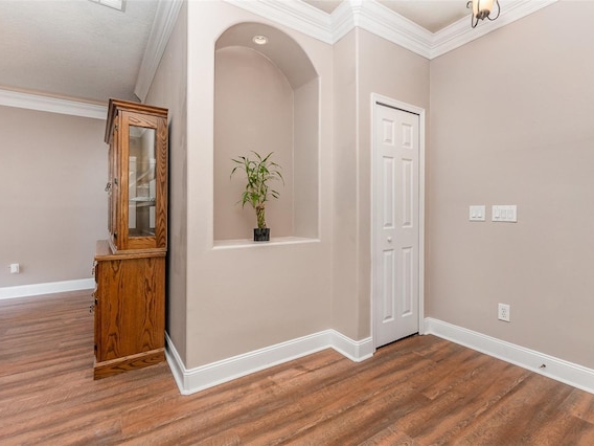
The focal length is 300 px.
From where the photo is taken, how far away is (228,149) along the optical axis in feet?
8.51

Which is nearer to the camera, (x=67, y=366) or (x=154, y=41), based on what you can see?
(x=67, y=366)

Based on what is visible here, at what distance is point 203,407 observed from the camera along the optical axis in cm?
179

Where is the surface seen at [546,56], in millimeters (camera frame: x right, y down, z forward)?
(1776, -1187, 2081)

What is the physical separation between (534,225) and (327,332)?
179 centimetres

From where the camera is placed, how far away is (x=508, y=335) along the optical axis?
2.29m

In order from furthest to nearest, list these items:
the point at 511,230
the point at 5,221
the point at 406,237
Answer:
1. the point at 5,221
2. the point at 406,237
3. the point at 511,230

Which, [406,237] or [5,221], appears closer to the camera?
[406,237]

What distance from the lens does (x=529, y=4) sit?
2138mm

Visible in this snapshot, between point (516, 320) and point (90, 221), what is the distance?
17.7ft

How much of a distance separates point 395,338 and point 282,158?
6.35 ft

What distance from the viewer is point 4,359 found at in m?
2.42

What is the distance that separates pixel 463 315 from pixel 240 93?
109 inches

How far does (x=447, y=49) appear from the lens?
8.83 feet

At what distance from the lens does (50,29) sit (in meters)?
2.81

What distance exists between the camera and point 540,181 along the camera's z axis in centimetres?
212

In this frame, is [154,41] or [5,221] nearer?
[154,41]

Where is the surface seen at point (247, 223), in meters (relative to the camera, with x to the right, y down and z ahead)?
(-0.44, 0.00, 2.72)

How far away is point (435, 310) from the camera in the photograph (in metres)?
2.81

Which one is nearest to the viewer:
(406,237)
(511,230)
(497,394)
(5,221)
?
(497,394)

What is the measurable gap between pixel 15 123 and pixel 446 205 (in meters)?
5.54

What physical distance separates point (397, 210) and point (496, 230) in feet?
2.55

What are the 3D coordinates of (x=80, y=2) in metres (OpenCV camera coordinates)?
(-1.74, -1.77, 2.47)
